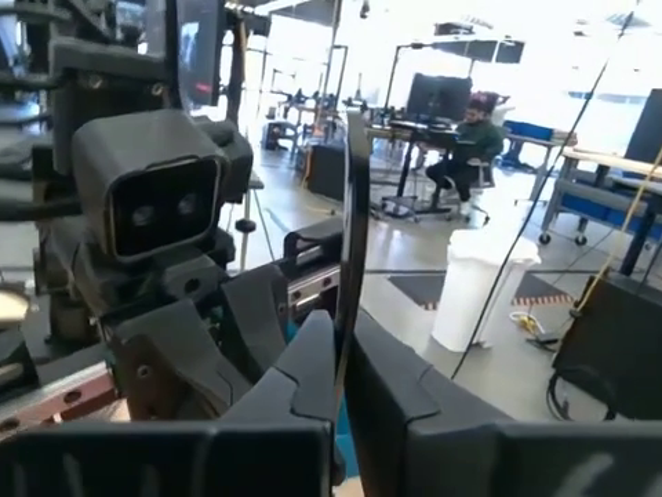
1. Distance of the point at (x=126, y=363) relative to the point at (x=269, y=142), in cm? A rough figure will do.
536
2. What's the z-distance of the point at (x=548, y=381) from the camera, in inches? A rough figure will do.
90
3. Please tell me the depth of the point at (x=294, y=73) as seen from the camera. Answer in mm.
5092
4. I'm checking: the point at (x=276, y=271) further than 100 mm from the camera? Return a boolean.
true
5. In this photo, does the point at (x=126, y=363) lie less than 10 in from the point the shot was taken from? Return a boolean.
true
